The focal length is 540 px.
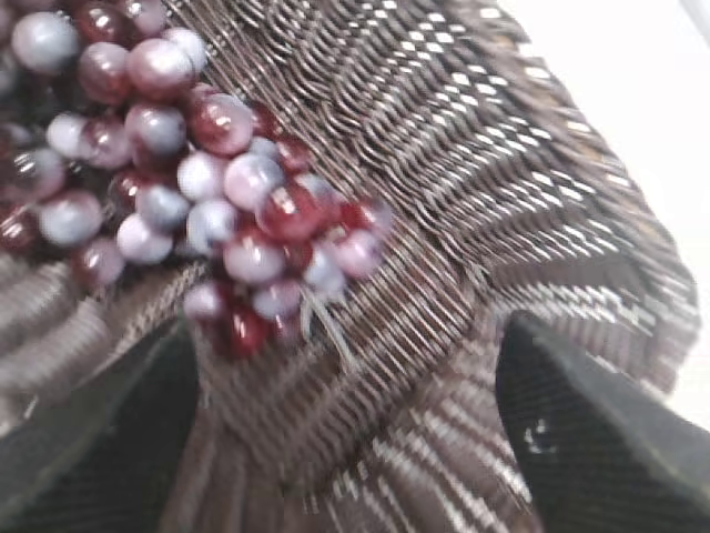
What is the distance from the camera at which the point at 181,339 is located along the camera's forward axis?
4.25 inches

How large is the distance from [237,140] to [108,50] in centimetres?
4.1

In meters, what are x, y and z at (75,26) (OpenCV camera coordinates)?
(-0.076, -0.059, 0.148)

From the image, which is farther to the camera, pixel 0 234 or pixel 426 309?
pixel 426 309

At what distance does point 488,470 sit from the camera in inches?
7.24

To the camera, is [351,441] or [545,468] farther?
[351,441]

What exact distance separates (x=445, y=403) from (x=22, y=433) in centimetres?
16.5

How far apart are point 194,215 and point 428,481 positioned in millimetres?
122

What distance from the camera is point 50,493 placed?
0.063 metres

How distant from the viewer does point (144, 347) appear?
3.99 inches

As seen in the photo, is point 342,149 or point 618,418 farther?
point 342,149

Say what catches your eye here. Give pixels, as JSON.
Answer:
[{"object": "wicker", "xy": [500, 199]}]

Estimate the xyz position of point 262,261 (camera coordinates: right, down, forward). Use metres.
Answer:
(-0.026, 0.004, 0.148)

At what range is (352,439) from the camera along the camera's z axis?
21.7cm

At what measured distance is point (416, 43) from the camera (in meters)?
0.169

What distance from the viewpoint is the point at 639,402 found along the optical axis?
0.275 ft

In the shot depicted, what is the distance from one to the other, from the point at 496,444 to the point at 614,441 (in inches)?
4.76

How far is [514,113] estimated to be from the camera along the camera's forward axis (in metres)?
0.166
